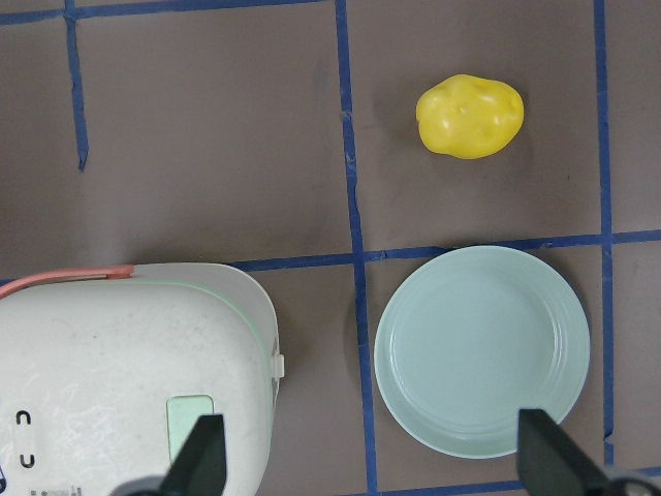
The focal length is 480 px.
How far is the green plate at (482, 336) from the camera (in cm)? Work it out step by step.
True size ~ 20.1 cm
Edges: (390, 409), (571, 290)
Size in the image = sqrt((571 - 390)**2 + (409 - 290)**2) = 217 px
Distance = focal length * true size / size in the image = 480 * 20.1 / 217 = 44.5 cm
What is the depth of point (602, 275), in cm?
46.0
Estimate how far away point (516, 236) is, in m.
0.455
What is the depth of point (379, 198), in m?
0.450
